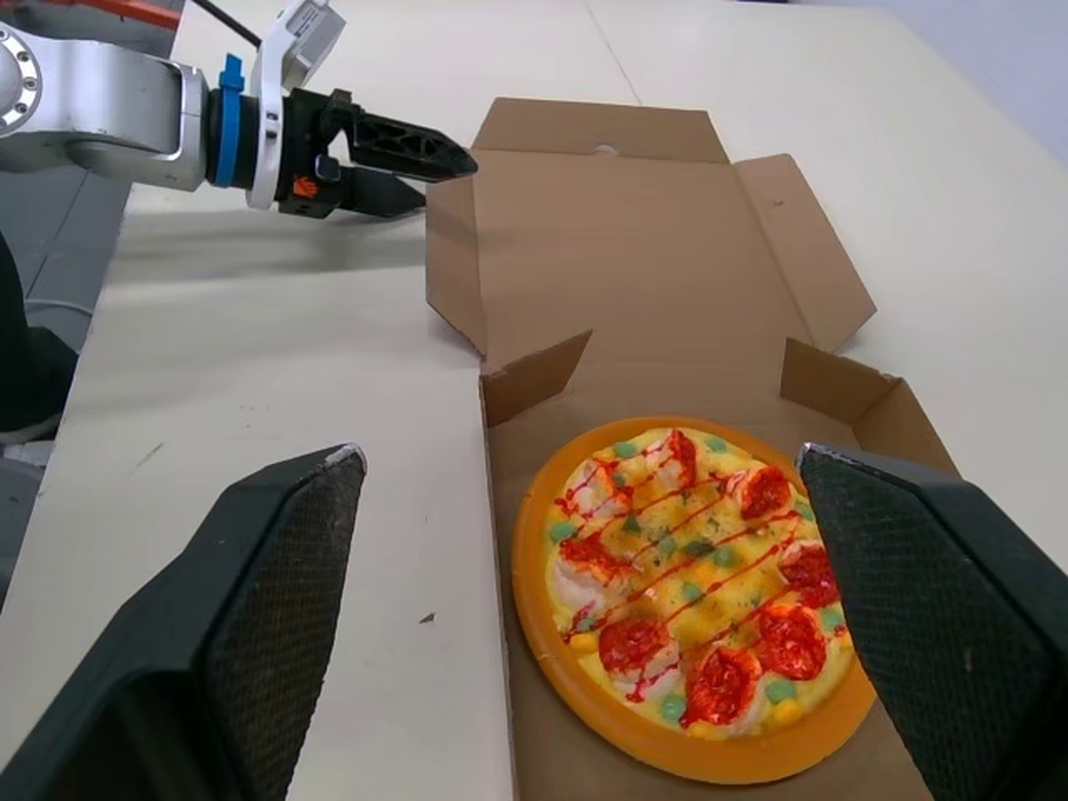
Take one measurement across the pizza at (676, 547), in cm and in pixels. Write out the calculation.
Real span ≈ 13.7 cm
Endpoints: (640, 437), (739, 736)
Apparent span = √((739 - 640)² + (736 - 437)²) = 315 px
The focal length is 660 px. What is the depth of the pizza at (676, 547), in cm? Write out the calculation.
Distance from the camera = focal length · real span / apparent span = 660 · 13.7 / 315 = 28.7 cm
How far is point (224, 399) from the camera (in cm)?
33.4
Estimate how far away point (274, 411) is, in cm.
33.3
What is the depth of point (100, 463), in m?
0.307
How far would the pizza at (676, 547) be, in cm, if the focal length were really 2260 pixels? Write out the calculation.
Distance from the camera = focal length · real span / apparent span = 2260 · 13.7 / 315 = 98.3 cm
